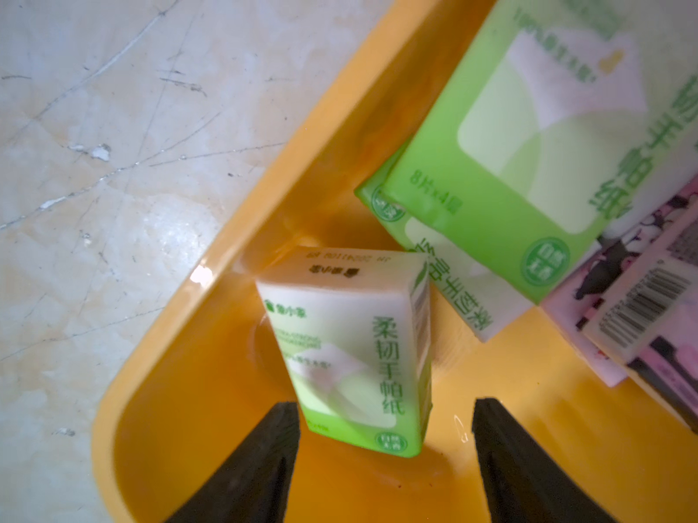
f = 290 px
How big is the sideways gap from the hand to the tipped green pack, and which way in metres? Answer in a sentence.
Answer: The side offset from the fingertips to the tipped green pack works out to 0.007 m left.
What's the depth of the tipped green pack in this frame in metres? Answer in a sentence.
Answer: Looking through the camera, the tipped green pack is about 0.093 m away.
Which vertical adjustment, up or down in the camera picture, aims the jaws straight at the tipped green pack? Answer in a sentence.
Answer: As shown by the wrist cam, the gripper reaches the tipped green pack in aim by moving up.
